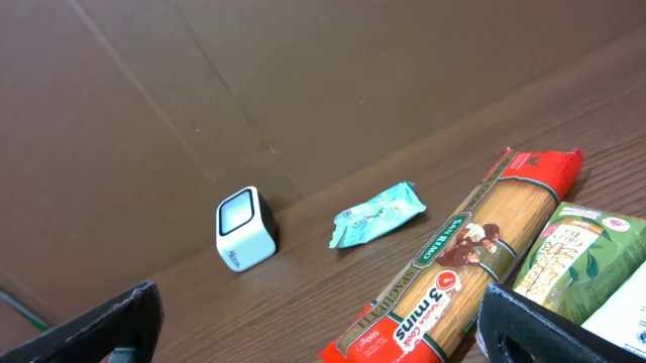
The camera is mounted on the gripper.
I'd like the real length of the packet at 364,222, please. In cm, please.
12.5 centimetres

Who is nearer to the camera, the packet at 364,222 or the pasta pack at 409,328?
the pasta pack

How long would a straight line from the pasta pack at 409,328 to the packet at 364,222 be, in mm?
192 millimetres

